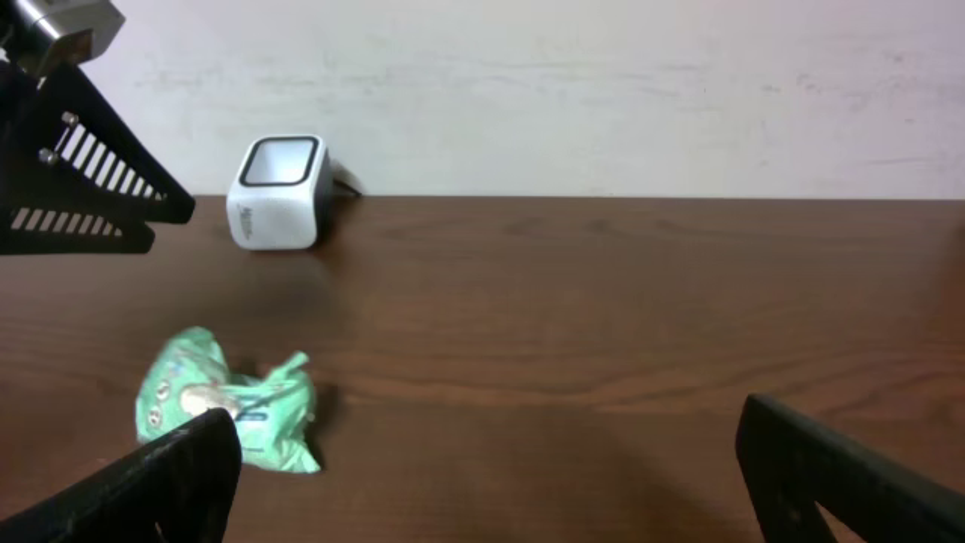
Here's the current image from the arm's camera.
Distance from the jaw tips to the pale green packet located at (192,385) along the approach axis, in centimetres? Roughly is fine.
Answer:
about 16cm
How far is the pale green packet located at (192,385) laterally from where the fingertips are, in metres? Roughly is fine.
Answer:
left: 0.17m
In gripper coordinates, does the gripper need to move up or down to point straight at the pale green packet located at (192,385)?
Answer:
down
